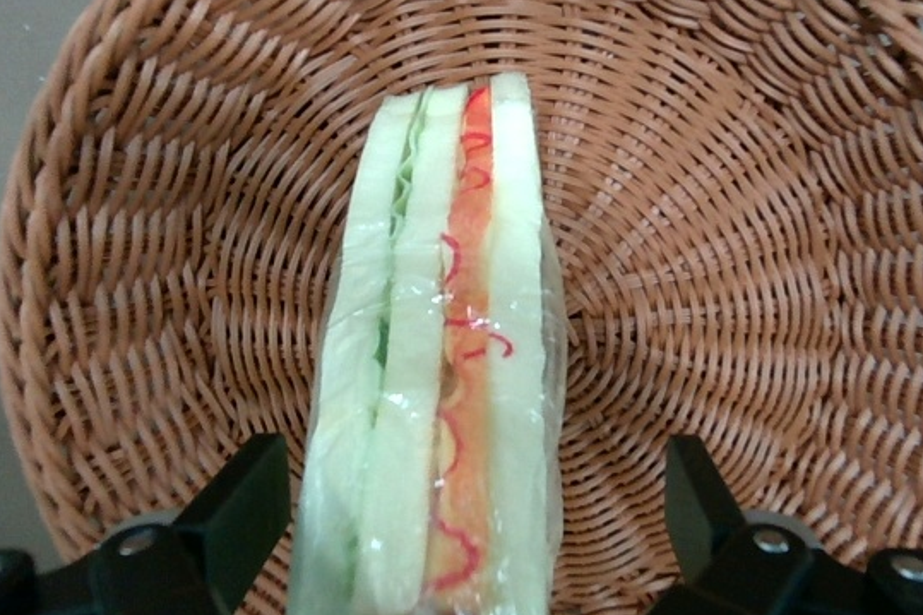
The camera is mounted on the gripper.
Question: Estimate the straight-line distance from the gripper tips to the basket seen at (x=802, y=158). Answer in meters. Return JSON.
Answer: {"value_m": 0.139}

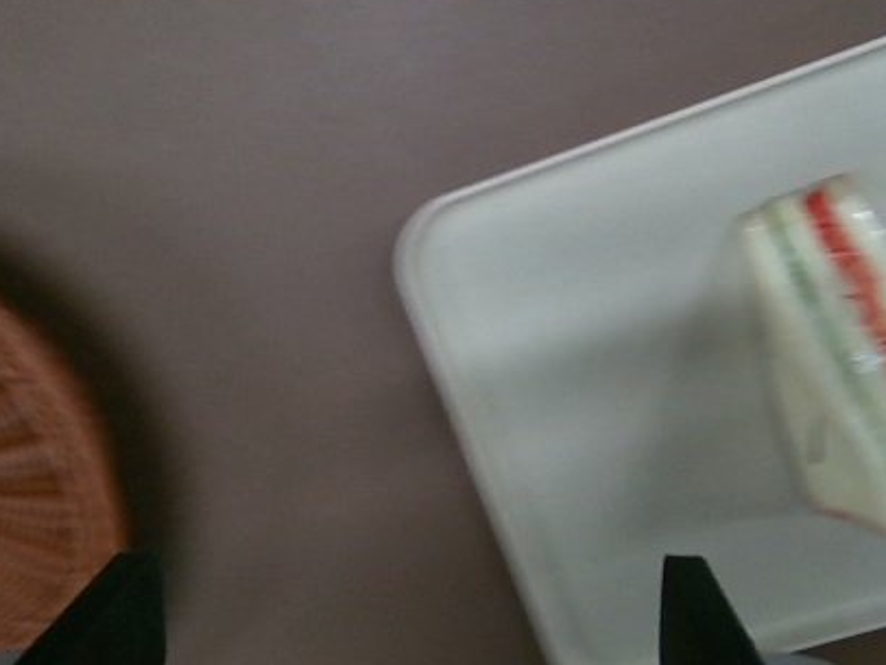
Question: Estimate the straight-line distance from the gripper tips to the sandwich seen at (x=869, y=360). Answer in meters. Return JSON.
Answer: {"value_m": 0.220}

